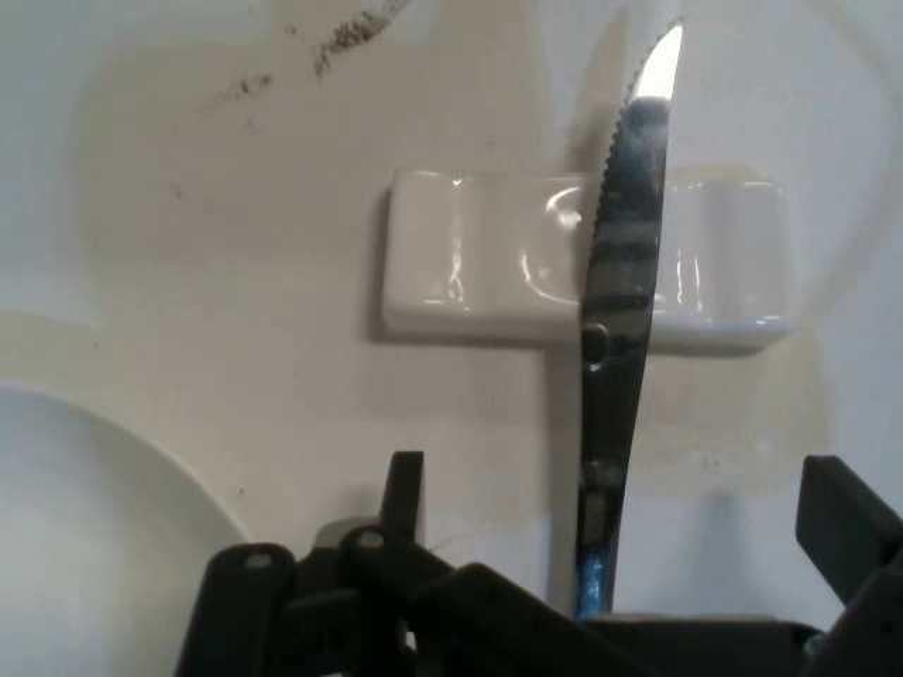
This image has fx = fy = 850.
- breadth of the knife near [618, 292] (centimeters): 1.7
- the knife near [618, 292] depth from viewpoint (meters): 0.199
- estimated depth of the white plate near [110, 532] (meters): 0.197
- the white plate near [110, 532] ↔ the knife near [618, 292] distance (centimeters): 12.9
